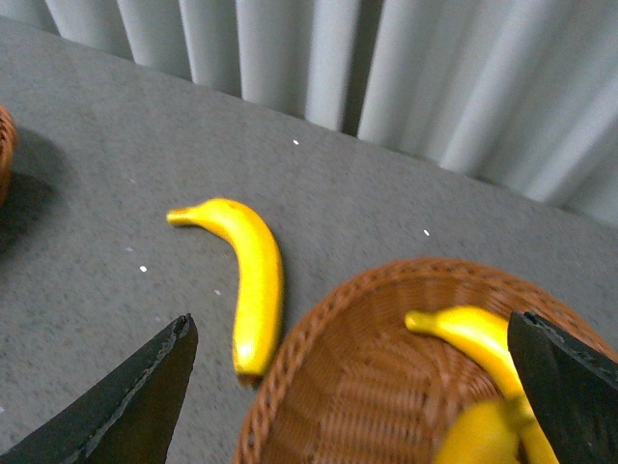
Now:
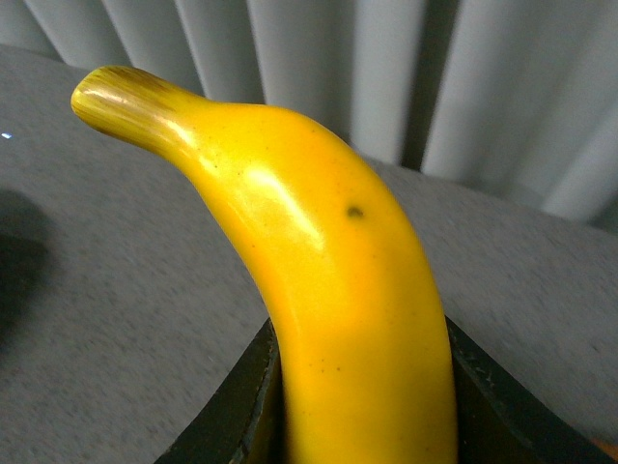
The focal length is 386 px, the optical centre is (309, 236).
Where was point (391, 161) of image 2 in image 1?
[334, 128]
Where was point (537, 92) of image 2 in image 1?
[432, 80]
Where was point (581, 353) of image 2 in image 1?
[452, 243]
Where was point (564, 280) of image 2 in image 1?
[446, 205]
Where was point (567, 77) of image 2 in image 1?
[449, 70]
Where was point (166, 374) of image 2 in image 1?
[165, 252]
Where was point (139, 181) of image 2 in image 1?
[136, 128]
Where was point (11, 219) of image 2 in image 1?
[24, 149]
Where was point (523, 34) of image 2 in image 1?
[420, 37]
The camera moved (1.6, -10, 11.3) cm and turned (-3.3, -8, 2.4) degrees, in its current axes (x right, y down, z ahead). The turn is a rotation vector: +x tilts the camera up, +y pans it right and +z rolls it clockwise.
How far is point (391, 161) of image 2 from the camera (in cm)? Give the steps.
In image 1: (334, 128)
Lens distortion: small
Without the rotation = (334, 128) rotated by (3.3, 8, -2.4) degrees = (385, 99)
Parallax in y = 99 - 161 = -62 px
Pixels from centre = 99 - 236 = -137 px
Depth = (focal length × move down - pixels from centre × move ahead) / parallax = (386 × (-10) - (-137) × 11.3) / (-62) = (-3860 - (-1548.1)) / (-62) = -2311.9 / (-62) = 37.3 cm
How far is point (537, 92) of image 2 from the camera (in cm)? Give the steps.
In image 1: (432, 80)
Lens distortion: small
Without the rotation = (432, 80) rotated by (3.3, 8, -2.4) degrees = (491, 37)
Parallax in y = 37 - 92 = -55 px
Pixels from centre = 37 - 236 = -199 px
Depth = (focal length × move down - pixels from centre × move ahead) / parallax = (386 × (-10) - (-199) × 11.3) / (-55) = (-3860 - (-2248.7)) / (-55) = -1611.3 / (-55) = 29.3 cm
